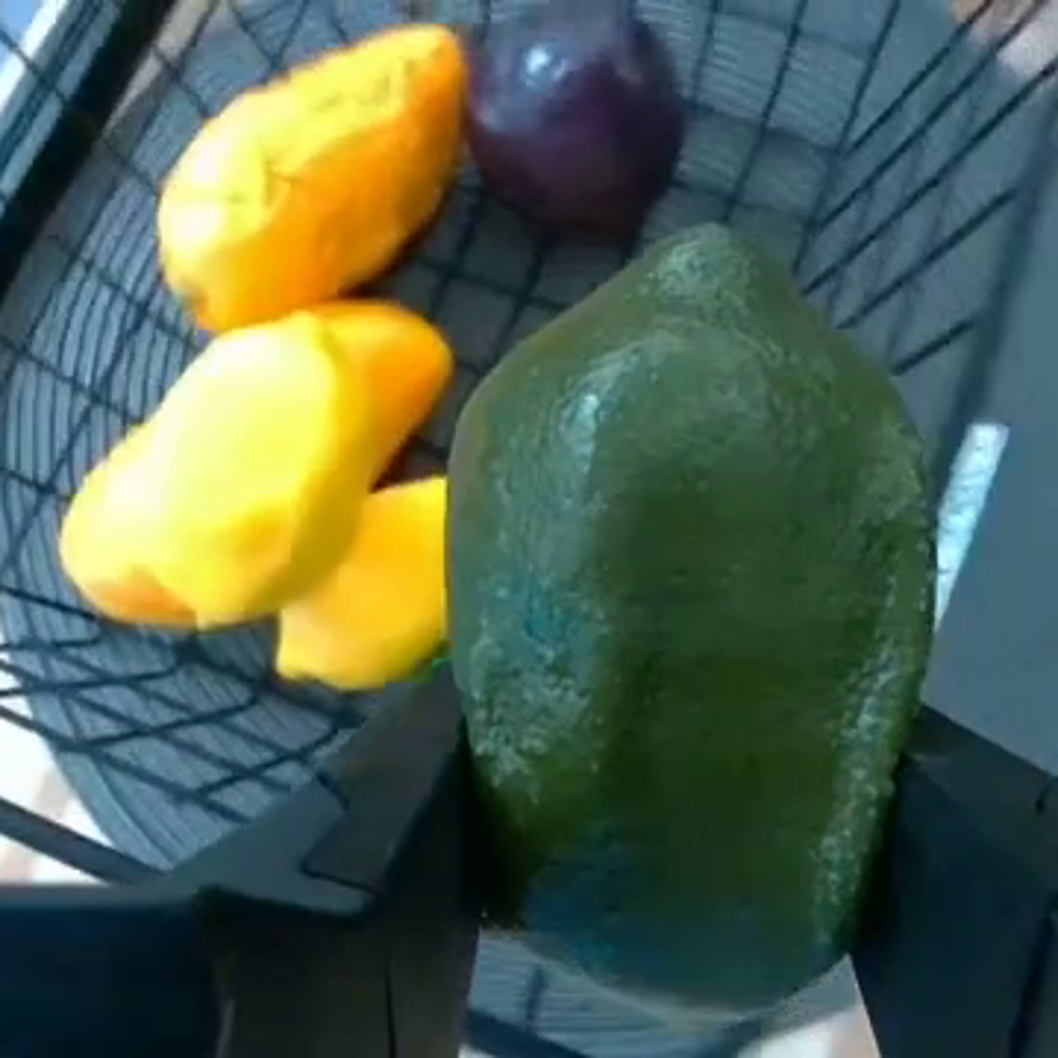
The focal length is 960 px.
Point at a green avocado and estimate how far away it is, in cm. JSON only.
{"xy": [689, 615], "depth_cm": 7.4}
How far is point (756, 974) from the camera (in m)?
0.082
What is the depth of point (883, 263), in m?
0.304
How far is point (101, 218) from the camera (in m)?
0.311
